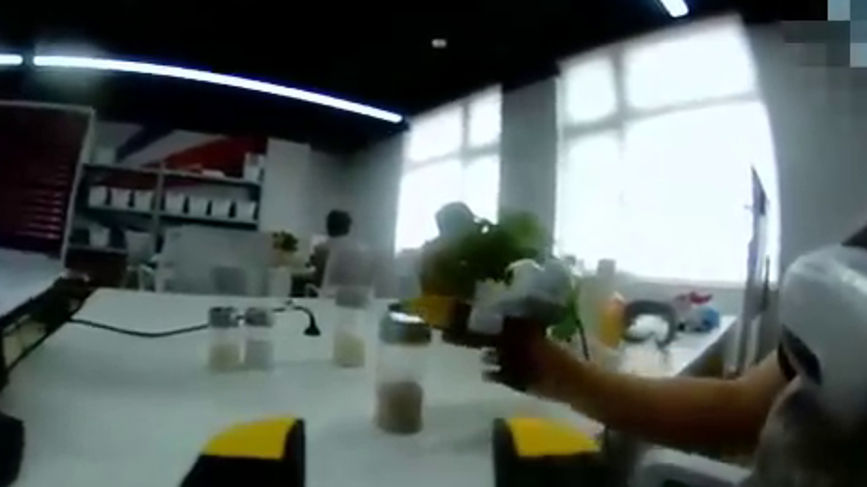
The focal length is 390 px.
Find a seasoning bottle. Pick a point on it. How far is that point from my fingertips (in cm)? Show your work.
Where the fingertips would meet: pixel (393, 398), depth: about 12.4 cm
Seasoning bottle: pixel (405, 336), depth: about 37.5 cm
Ahead = object depth - fingertip depth = 37.5 - 12.4 = 25.1 cm
Right of the fingertips: about 0.7 cm
Down from the fingertips: about 3.6 cm
Distance = sqrt(ahead^2 + right^2 + down^2) = sqrt(25.1^2 + 0.7^2 + 3.6^2) = 25.4 cm
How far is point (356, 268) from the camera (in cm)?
285.7
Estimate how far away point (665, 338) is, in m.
0.794
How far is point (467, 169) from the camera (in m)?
3.888
